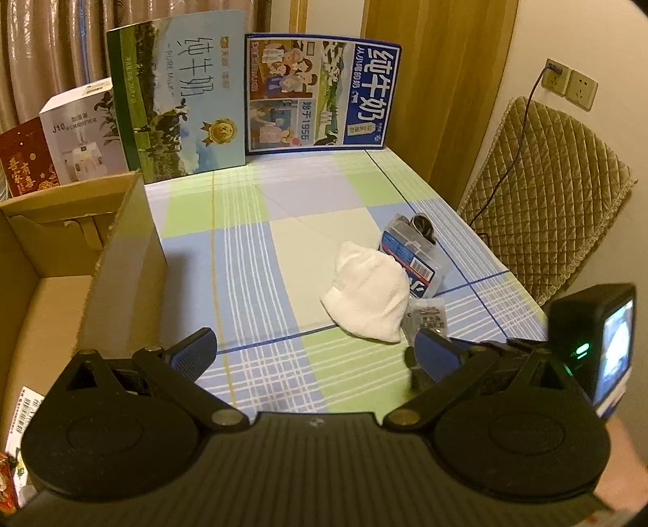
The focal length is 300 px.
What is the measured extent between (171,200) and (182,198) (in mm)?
18

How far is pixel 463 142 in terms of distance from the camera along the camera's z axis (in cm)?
80.5

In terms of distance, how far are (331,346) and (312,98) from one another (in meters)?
0.41

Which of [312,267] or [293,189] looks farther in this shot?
[293,189]

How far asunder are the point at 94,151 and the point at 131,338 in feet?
1.14

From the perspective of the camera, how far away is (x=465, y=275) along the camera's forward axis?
356 mm

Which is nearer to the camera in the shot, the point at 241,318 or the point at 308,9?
the point at 241,318

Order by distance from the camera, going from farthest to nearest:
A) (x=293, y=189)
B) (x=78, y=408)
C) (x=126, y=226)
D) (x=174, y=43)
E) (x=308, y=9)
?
(x=308, y=9), (x=293, y=189), (x=174, y=43), (x=126, y=226), (x=78, y=408)

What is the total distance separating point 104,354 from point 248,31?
134.7cm

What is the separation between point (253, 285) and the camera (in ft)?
1.05

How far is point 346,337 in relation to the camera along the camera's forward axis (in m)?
0.29

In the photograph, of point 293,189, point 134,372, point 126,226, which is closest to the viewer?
point 134,372

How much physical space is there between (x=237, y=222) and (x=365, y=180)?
0.23m

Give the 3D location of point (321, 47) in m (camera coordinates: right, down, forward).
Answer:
(0.009, -0.346, 0.413)

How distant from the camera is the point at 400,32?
0.50m

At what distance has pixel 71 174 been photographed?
35.8 centimetres

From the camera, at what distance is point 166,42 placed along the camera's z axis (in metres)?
0.30

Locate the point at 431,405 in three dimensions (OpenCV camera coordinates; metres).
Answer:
(0.028, 0.036, 0.063)

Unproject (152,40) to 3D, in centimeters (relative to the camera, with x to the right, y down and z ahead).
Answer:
(-22.1, -29.3, 28.5)

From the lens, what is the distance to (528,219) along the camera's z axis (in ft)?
2.18

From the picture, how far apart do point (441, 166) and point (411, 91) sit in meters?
0.29

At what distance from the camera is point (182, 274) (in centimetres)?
32.2

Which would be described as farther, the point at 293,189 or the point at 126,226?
the point at 293,189
